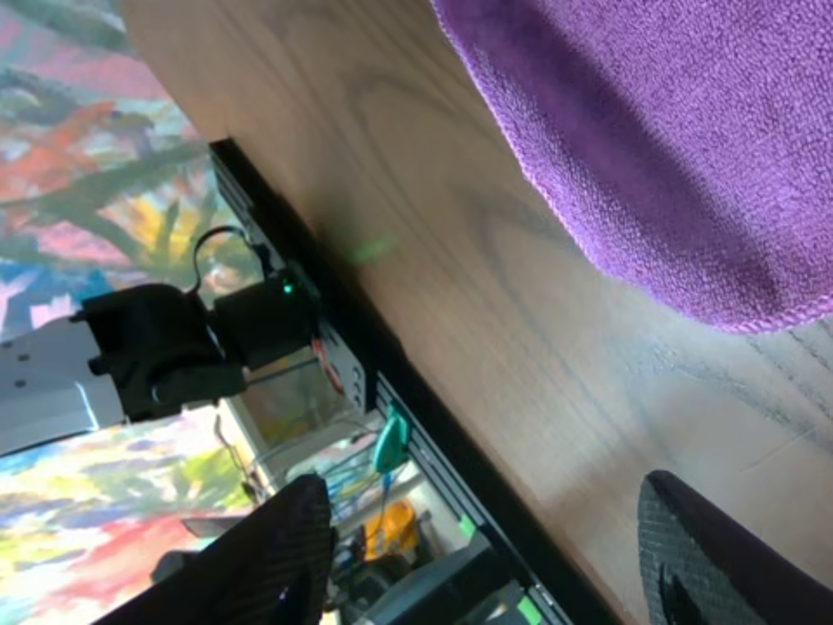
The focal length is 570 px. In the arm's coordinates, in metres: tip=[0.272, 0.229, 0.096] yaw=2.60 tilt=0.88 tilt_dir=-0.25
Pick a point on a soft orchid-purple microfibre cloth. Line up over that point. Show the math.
Soft orchid-purple microfibre cloth: at (778, 146)
Where the gripper would land: (772, 290)
Offset right in the picture ≈ -0.012 m
Offset up in the picture ≈ 0.034 m
Picture right, in the arm's axes = (cos(yaw), sin(yaw)) = (cos(2.60), sin(2.60)) = (-0.857, 0.516)
Picture up, in the arm's axes = (-sin(yaw), cos(yaw)) = (-0.516, -0.857)
Move = offset right × picture right + offset up × picture up = -0.012 × (-0.857, 0.516) + 0.034 × (-0.516, -0.857) = (-0.007, -0.035) m
Target = tip + move = (0.272, 0.229) + (-0.007, -0.035) = (0.265, 0.194) m
Distance to move = √((-0.007)² + (-0.035)²) = 0.036 m
Already lined up (within 0.02 m)? 0.036 ≥ 0.02, so no
